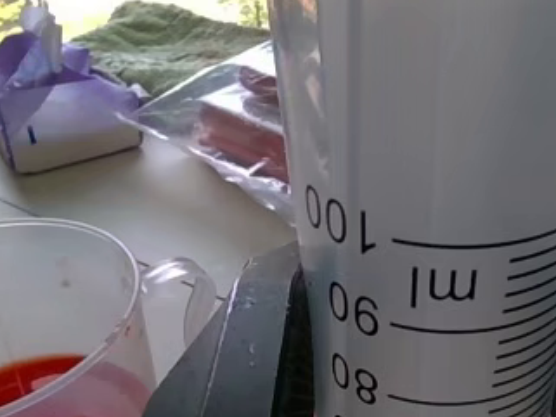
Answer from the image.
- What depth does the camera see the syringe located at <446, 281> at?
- 6.4cm
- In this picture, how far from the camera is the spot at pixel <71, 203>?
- 42.5cm
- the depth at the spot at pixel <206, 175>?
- 46.5cm
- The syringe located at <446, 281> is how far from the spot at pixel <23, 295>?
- 19.3cm
